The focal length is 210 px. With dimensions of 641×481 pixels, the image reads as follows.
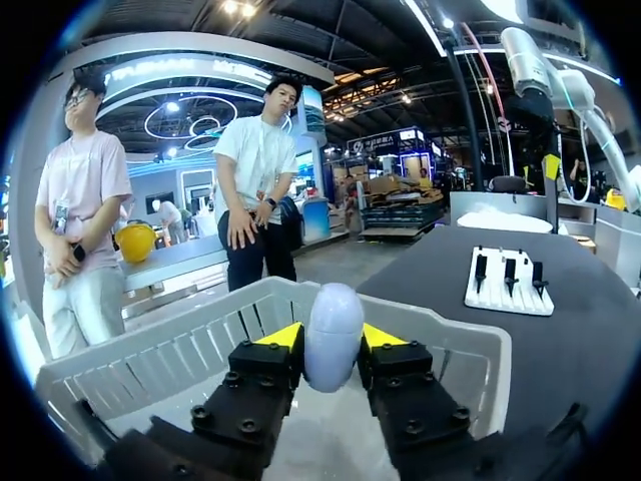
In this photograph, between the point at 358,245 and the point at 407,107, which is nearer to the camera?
the point at 358,245

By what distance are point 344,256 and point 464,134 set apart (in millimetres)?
4811

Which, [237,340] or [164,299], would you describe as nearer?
[237,340]

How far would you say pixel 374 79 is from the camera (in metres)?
4.400

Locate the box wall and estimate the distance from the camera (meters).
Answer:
(191,346), 0.151 meters

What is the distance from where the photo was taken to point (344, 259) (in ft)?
8.785

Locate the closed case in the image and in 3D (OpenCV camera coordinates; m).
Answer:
(333, 336), at (0.001, 0.037, 0.081)

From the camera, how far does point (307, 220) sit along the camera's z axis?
3.170 metres

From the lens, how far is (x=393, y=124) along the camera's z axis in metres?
5.295

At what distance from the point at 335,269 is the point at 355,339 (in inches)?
90.60

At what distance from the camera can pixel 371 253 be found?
2802 mm

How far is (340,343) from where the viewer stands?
8.1cm

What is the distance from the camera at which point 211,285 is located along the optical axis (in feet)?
7.354

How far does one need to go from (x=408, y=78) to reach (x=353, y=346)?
618.7 centimetres

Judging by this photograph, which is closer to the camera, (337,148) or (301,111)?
(301,111)

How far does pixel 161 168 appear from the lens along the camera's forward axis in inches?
145.40

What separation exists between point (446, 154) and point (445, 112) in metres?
1.228

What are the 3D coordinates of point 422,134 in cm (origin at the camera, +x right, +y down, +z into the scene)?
(247.5, -296.9, 472.3)

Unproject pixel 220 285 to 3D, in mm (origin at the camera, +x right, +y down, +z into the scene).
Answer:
(-1307, 476, 2256)
